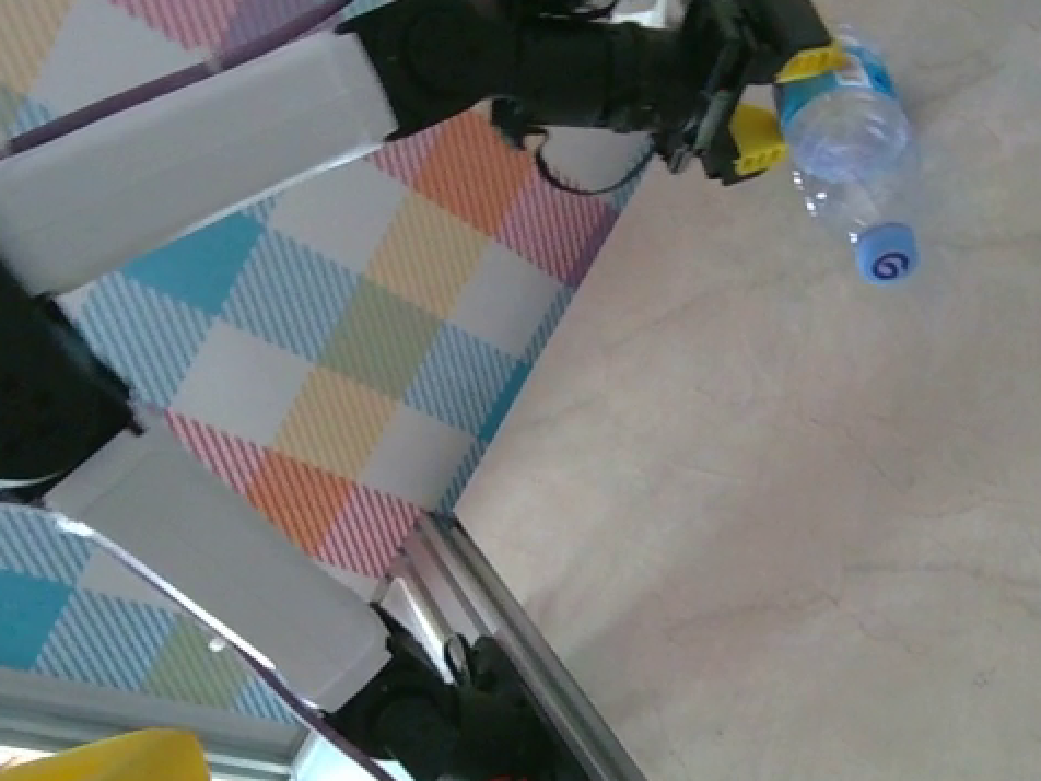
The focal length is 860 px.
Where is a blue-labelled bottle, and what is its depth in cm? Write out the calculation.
Position in the image: (843, 119)
Edge pixels: (792, 173), (913, 143)
Size in the image = √((913 - 792)² + (173 - 143)²) = 125 px
True size ≈ 7.4 cm
Depth = focal length × true size / size in the image = 860 × 7.4 / 125 = 50.9 cm
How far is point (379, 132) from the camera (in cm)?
41.5
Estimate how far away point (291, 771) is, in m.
0.848
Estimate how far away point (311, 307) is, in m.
0.735
